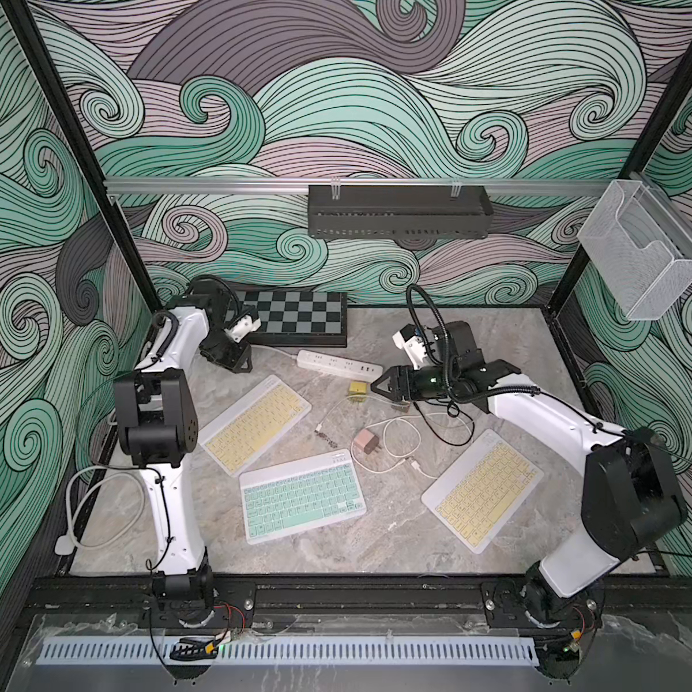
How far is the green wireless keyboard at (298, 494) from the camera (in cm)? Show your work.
Physical size ~ 13.9 cm
Edges: (292, 461), (305, 527)
Size in the image = sqrt((305 - 292)**2 + (527 - 461)**2) = 67 px
Focal length ~ 420 px
Distance from the camera = focal length * physical size / size in the image = 420 * 13.9 / 67 = 87.1 cm
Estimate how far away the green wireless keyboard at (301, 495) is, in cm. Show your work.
Physical size ~ 25.3 cm
Edges: (241, 507), (361, 483)
Size in the image = sqrt((361 - 241)**2 + (507 - 483)**2) = 122 px
Distance from the camera = focal length * physical size / size in the image = 420 * 25.3 / 122 = 87.1 cm
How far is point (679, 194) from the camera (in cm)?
83.3
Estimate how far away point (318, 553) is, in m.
0.811
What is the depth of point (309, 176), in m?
0.976
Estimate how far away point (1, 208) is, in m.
0.708
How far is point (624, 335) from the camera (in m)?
0.990
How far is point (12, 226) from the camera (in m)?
0.734
